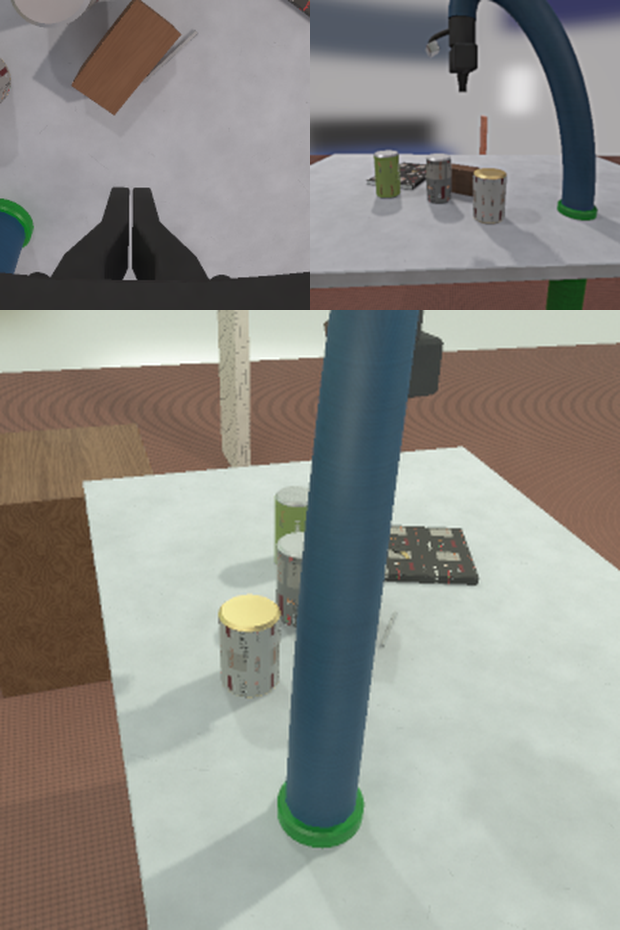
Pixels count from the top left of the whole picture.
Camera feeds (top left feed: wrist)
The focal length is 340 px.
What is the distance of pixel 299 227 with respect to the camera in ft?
1.70

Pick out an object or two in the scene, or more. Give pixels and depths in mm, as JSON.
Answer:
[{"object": "block", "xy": [125, 56], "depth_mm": 298}]

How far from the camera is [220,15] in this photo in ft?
1.16

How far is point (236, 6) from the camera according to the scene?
0.35m

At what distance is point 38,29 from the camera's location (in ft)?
1.14

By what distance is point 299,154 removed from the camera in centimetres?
44.9

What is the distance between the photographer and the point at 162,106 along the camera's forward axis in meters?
0.40

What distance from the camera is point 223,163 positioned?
0.45 meters

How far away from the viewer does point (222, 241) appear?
0.52m
